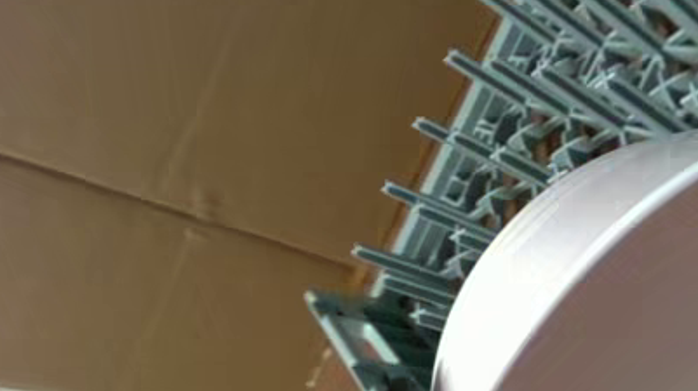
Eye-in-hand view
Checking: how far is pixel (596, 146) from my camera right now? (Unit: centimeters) It's about 35.9 cm away.
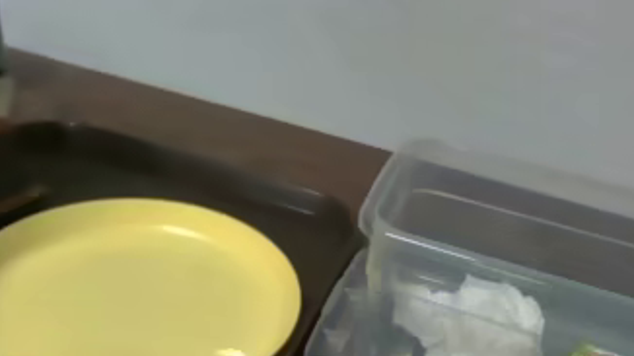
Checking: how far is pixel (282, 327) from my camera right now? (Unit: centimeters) It's about 34.7 cm away.
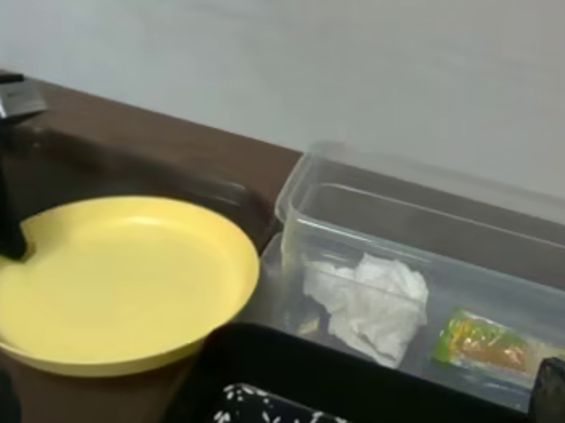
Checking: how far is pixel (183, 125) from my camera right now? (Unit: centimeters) It's about 63.8 cm away.
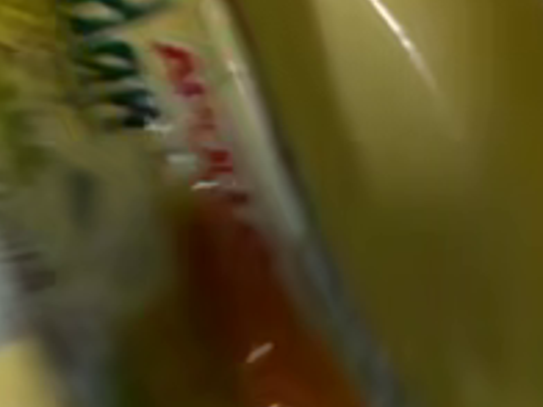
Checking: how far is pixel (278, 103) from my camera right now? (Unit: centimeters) It's about 12.7 cm away.
